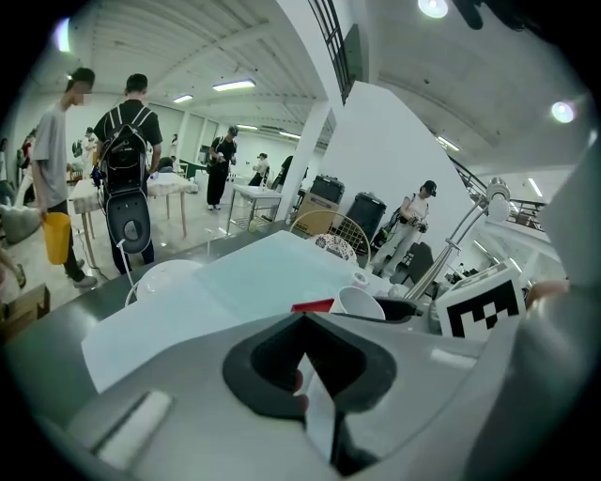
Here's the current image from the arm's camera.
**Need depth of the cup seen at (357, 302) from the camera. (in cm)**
about 20.6 cm

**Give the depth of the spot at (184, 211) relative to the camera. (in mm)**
about 1503 mm

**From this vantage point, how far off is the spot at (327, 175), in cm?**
about 285.9 cm

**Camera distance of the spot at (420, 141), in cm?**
about 205.2 cm

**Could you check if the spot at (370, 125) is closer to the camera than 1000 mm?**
no

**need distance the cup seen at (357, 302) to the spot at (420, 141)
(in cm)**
about 368.3 cm

